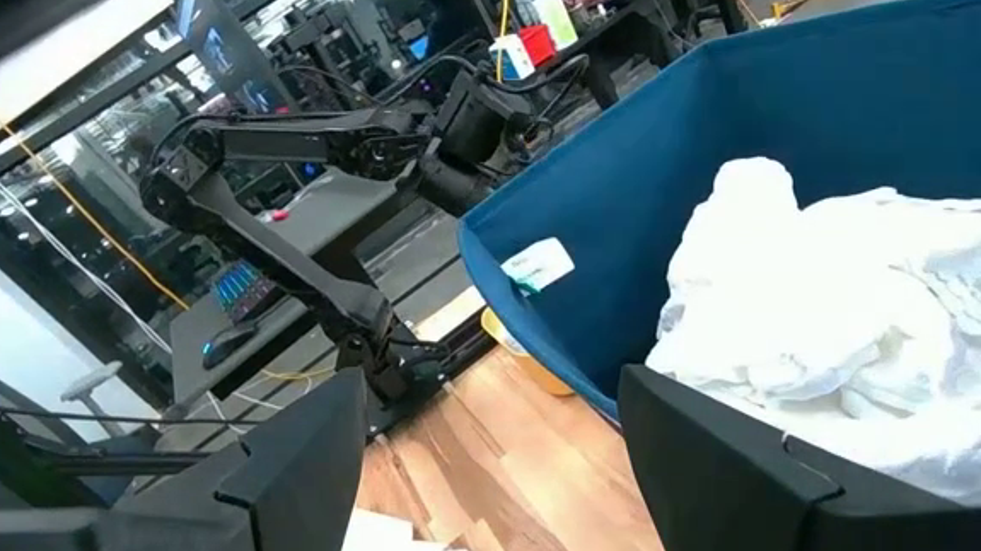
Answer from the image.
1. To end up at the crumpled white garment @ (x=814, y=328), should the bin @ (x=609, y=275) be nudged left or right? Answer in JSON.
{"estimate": "right"}
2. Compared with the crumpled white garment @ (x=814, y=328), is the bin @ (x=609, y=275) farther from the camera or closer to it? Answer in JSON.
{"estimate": "farther"}
